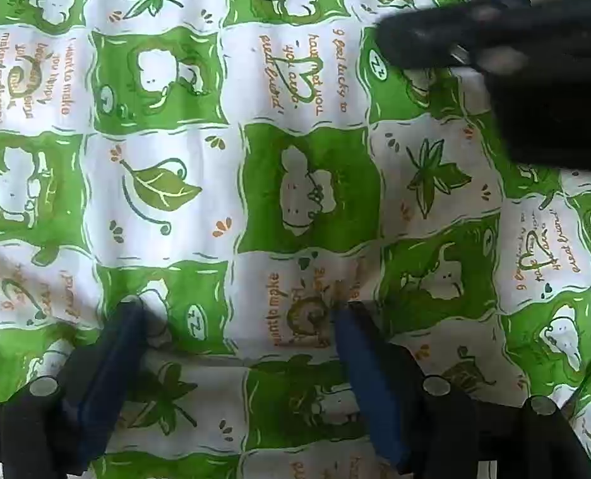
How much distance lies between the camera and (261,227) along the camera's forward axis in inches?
4.68

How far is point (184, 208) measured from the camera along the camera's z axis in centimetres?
11.5

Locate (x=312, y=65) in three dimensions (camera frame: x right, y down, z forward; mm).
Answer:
(7, -62, 129)

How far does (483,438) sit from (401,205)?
8.0 centimetres

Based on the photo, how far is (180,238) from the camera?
0.115 metres

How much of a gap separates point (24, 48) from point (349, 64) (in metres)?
0.123

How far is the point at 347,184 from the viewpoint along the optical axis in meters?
0.126

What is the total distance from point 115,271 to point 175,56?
0.077 m

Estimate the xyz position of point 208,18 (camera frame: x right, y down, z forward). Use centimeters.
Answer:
(-3.0, -8.2, 12.5)

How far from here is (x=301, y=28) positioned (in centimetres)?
13.1

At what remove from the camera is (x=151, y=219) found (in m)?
0.114

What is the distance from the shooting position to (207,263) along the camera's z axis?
0.116 m

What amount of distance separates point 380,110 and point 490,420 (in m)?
0.103

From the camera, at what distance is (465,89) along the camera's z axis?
0.443 feet

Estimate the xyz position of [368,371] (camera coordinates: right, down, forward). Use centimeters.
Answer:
(1.9, 3.3, 9.3)

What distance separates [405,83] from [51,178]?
129mm

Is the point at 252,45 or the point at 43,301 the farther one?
the point at 252,45

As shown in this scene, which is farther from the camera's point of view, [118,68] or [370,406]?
[118,68]

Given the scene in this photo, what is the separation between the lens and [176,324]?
115 mm

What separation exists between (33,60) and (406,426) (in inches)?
6.31
